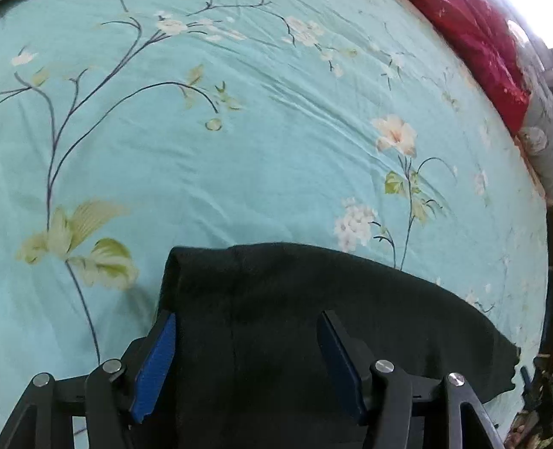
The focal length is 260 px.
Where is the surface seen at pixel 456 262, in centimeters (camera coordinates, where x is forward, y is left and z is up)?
(25.3, -21.1, -3.9)

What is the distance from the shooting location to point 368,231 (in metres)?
0.192

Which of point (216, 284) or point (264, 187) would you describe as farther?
point (264, 187)

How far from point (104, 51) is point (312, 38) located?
0.618ft

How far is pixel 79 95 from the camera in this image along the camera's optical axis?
0.117 meters

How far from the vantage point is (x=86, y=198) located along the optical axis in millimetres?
114

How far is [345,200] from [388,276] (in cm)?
6.4

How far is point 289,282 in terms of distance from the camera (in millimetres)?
147

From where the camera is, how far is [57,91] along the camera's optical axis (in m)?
0.110

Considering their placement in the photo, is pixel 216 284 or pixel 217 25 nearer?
pixel 216 284

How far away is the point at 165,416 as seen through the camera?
101mm

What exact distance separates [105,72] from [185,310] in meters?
0.161

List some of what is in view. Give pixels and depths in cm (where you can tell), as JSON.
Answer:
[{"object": "dark pants", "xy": [296, 300], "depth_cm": 14.8}, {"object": "red quilt", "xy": [475, 40]}, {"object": "grey pillow", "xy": [545, 150]}, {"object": "teal flowered bedsheet", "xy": [211, 130], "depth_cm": 15.2}]

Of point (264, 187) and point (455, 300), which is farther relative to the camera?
point (455, 300)

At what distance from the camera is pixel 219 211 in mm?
145

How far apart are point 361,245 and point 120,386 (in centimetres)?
17.2

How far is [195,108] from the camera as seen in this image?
15.0cm

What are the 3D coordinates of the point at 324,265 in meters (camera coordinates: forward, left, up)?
(0.159, -0.030, -0.025)
